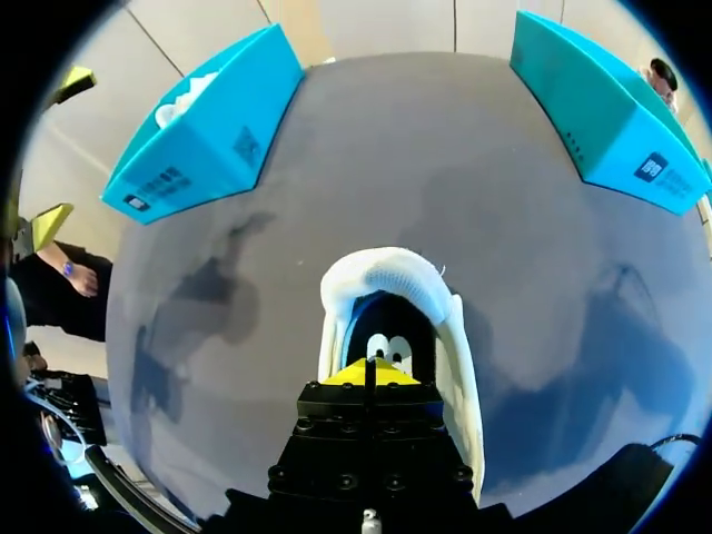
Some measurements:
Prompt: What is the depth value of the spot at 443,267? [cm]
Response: The depth of the spot at 443,267 is 19.0 cm.

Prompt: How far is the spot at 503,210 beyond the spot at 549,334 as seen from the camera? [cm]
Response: Depth-wise, the spot at 503,210 exceeds the spot at 549,334 by 3.5 cm.

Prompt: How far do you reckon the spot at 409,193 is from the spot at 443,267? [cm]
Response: Going straight from the spot at 409,193 to the spot at 443,267 covers 7.9 cm.

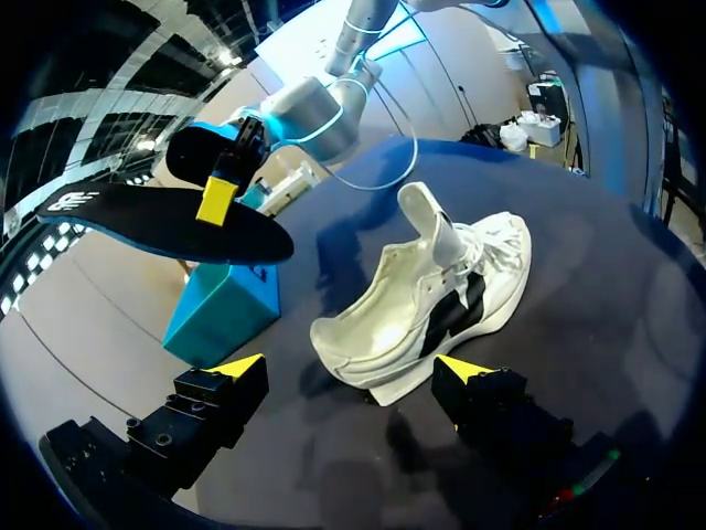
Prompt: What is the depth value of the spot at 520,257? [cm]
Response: The depth of the spot at 520,257 is 19.8 cm.

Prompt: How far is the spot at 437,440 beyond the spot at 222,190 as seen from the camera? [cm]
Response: Depth-wise, the spot at 437,440 exceeds the spot at 222,190 by 2.5 cm.

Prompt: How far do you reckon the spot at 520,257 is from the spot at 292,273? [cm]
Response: Going straight from the spot at 520,257 to the spot at 292,273 covers 48.0 cm.

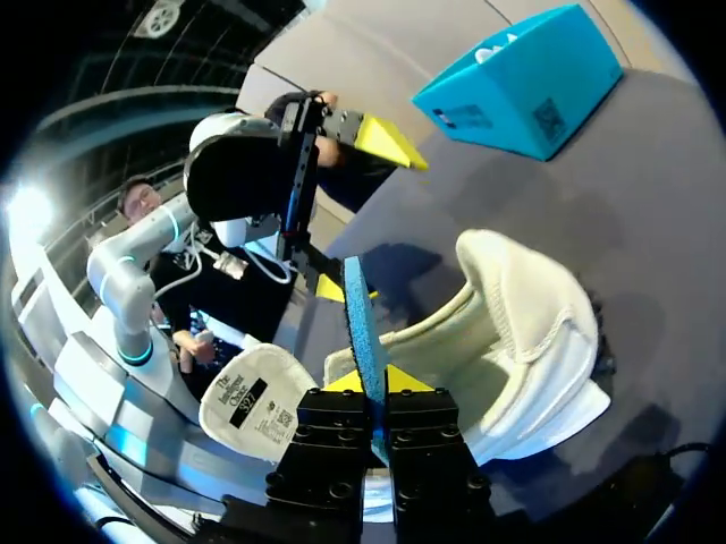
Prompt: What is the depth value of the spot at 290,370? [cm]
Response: The depth of the spot at 290,370 is 12.2 cm.

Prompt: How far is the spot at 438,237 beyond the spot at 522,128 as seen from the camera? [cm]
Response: Depth-wise, the spot at 438,237 exceeds the spot at 522,128 by 13.0 cm.

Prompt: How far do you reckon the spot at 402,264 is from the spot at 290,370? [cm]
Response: Going straight from the spot at 402,264 to the spot at 290,370 covers 27.4 cm.

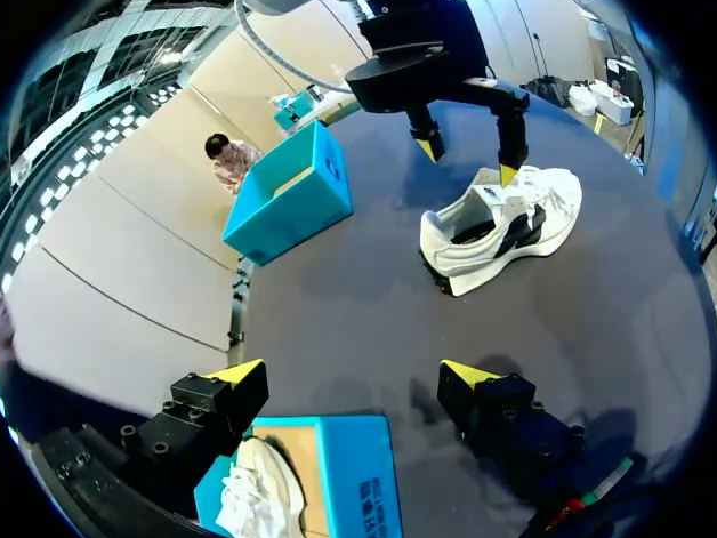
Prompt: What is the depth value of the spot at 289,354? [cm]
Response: The depth of the spot at 289,354 is 42.6 cm.

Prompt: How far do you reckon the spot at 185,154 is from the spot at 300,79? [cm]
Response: Going straight from the spot at 185,154 to the spot at 300,79 covers 138.3 cm.

